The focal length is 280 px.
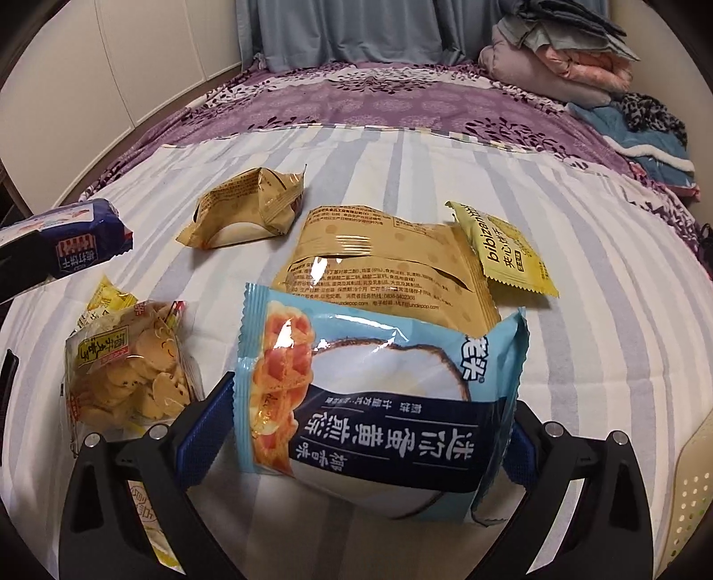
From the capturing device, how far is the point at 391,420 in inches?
2.75

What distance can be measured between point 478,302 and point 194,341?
5.92 inches

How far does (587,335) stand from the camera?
116 mm

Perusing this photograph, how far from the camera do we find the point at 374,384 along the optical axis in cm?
7.7

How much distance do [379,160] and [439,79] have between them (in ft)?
2.744

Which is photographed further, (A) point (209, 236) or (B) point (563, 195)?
(B) point (563, 195)

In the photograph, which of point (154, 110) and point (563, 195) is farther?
point (154, 110)

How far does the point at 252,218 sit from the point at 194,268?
0.184 ft

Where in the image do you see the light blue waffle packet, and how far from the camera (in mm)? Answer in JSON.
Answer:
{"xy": [379, 401], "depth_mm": 74}

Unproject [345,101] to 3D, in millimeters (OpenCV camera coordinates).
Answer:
(-27, -493, 578)

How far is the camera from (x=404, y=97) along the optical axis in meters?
0.582

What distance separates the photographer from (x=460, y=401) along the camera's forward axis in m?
0.069

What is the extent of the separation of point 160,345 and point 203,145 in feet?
1.926

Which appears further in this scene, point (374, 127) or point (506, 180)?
point (374, 127)

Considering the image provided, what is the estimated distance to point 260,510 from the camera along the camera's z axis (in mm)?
84

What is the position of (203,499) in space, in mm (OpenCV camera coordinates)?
(-70, 95, 85)

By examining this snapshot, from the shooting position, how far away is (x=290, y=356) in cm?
8.8

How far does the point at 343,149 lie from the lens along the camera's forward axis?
0.924 feet
